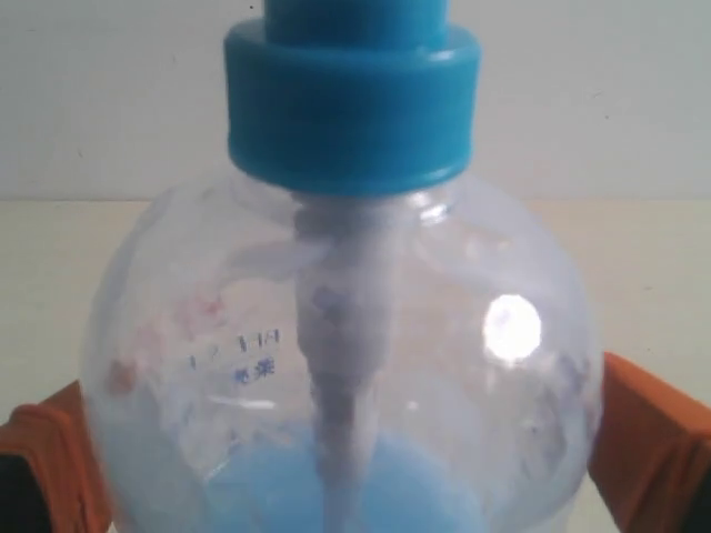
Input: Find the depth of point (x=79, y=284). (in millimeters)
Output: 382
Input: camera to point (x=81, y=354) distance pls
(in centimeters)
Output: 32.0
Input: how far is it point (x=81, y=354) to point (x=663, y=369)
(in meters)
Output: 0.337
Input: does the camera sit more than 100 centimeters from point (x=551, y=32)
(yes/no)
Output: No.
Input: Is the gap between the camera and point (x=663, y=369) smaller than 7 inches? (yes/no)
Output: No.
